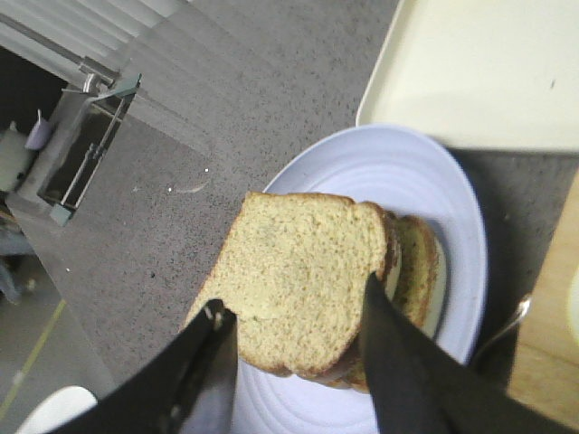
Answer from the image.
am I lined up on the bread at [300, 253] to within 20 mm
No.
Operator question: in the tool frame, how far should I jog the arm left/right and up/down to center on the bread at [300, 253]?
Right: 4 mm, down: 49 mm.
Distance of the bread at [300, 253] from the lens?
Approximately 266 mm.
